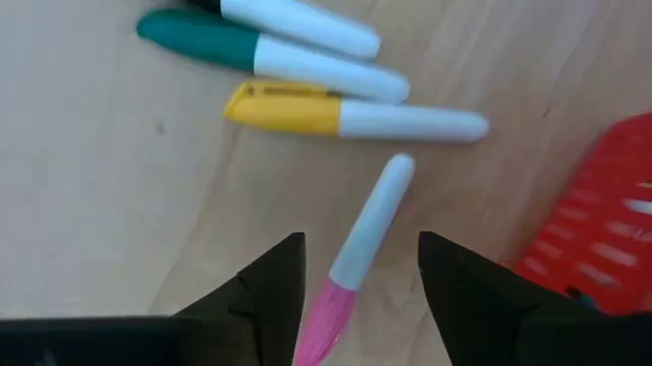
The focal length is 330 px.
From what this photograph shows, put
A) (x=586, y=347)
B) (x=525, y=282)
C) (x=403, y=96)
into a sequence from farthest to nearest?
(x=403, y=96), (x=525, y=282), (x=586, y=347)

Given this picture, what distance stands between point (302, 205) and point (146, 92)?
0.072m

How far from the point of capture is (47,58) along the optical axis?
0.118m

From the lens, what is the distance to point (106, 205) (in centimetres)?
12.9

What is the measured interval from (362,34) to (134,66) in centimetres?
8.2

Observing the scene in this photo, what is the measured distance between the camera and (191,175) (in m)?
0.127

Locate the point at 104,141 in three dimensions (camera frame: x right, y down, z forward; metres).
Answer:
(-0.085, -0.017, 0.124)

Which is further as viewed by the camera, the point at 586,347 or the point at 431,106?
the point at 431,106

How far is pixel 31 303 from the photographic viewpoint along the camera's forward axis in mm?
138

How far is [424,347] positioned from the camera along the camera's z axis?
144mm

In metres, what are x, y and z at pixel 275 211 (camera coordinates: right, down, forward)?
(-0.021, 0.010, 0.131)

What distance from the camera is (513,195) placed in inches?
5.11

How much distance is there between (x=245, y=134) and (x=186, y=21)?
0.042 metres

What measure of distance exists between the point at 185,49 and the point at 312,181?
0.064m

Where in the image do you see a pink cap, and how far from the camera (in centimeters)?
(363, 234), 12.5 centimeters

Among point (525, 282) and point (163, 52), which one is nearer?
point (525, 282)

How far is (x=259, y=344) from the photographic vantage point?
61mm

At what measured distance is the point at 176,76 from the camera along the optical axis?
12.0cm
